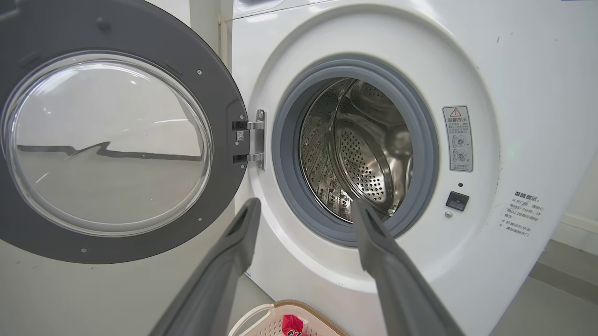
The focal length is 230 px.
Prompt: The spot at pixel x=267, y=56 or the spot at pixel x=182, y=29, which one's closer?
a) the spot at pixel x=267, y=56
b) the spot at pixel x=182, y=29
Response: b

Prompt: The spot at pixel x=394, y=43 or the spot at pixel x=364, y=280, which one's closer?
a) the spot at pixel x=394, y=43
b) the spot at pixel x=364, y=280
Response: a

Prompt: The spot at pixel x=506, y=33 or the spot at pixel x=184, y=40, which one's closer?
a) the spot at pixel x=506, y=33
b) the spot at pixel x=184, y=40
Response: a

Prompt: What's the depth to the spot at pixel x=298, y=82?
a) 2156 millimetres
b) 1257 millimetres
c) 733 millimetres
d) 428 millimetres
Response: d

Prompt: how far the spot at pixel x=364, y=280 from the spot at pixel x=267, y=56
a) 465 millimetres
b) 260 millimetres
Response: a

Prompt: Estimate the true distance between the spot at pixel x=506, y=33 and the spot at pixel x=184, y=40.
a) 206 millimetres
b) 939 millimetres
c) 440 millimetres
d) 2007 millimetres
Response: c

